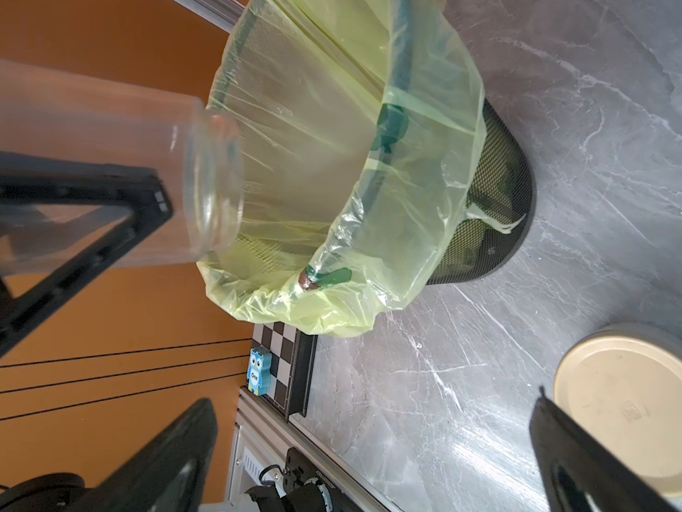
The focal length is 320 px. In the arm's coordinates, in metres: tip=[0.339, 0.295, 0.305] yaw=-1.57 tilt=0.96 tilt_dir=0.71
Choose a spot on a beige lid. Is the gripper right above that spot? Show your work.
Beige lid: pixel (631, 387)
Where the gripper would land: (581, 341)
Error right in the image: about 0.045 m
Error up in the image: about -0.014 m
Image right, in the arm's axes = (cos(yaw), sin(yaw)) = (cos(-1.57), sin(-1.57)) = (0.001, -1.000)
Image up, in the arm's axes = (-sin(yaw), cos(yaw)) = (1.000, 0.001)
Move = error right * image right + error up * image up = 0.045 * (0.001, -1.000) + (-0.014) * (1.000, 0.001) = (-0.014, -0.045) m
New position = tip + move = (0.339, 0.295) + (-0.014, -0.045) = (0.325, 0.250) m
Distance to move = sqrt((-0.014)^2 + (-0.045)^2) = 0.047 m
Lined up (within 0.02 m)? 0.047 >= 0.02, so no
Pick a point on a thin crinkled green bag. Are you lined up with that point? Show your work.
Thin crinkled green bag: pixel (349, 83)
Where the gripper would land: (581, 341)
Error right in the image: about -0.130 m
Error up in the image: about 0.222 m
Image right, in the arm's axes = (cos(yaw), sin(yaw)) = (cos(-1.57), sin(-1.57)) = (0.001, -1.000)
Image up, in the arm's axes = (-sin(yaw), cos(yaw)) = (1.000, 0.001)
Move = error right * image right + error up * image up = -0.130 * (0.001, -1.000) + 0.222 * (1.000, 0.001) = (0.222, 0.130) m
New position = tip + move = (0.339, 0.295) + (0.222, 0.130) = (0.561, 0.425) m
Distance to move = sqrt(0.222^2 + 0.130^2) = 0.257 m
Lined up (within 0.02 m)? 0.257 >= 0.02, so no
